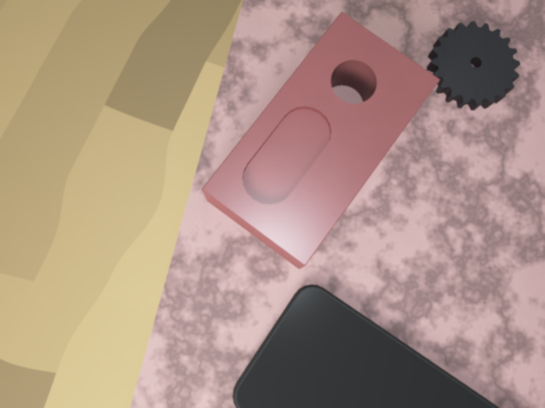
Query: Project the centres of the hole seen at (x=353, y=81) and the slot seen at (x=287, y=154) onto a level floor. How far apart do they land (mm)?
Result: around 51 mm
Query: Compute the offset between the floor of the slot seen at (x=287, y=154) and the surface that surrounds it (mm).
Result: around 4 mm
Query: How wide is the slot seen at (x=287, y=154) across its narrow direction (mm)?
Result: around 26 mm
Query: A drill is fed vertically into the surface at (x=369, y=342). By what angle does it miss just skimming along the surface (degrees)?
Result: around 90 deg
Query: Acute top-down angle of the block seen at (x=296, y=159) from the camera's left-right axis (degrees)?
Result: around 54 deg
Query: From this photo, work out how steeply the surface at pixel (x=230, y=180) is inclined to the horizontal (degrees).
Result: around 0 deg
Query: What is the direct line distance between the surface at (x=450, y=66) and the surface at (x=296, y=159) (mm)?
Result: around 109 mm
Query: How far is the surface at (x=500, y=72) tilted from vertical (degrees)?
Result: around 90 deg
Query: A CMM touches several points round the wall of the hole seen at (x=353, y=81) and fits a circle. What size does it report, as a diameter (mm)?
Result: around 23 mm
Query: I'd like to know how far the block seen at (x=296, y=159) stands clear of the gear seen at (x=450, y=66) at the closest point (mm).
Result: around 12 mm
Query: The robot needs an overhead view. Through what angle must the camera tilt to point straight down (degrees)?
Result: around 10 deg
